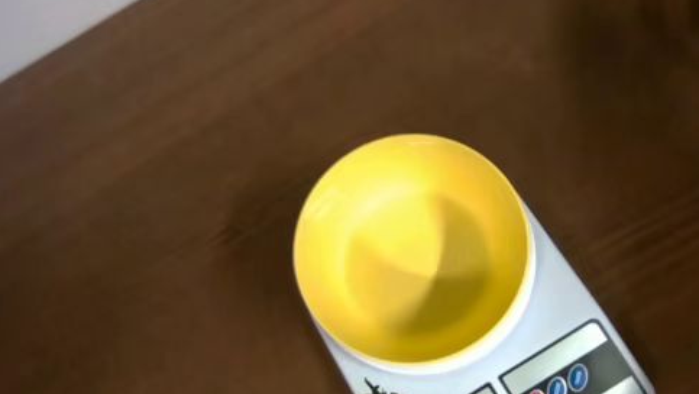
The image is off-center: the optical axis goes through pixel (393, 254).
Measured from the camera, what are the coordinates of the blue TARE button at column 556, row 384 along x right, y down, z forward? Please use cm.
(9.7, 7.6, 27.4)
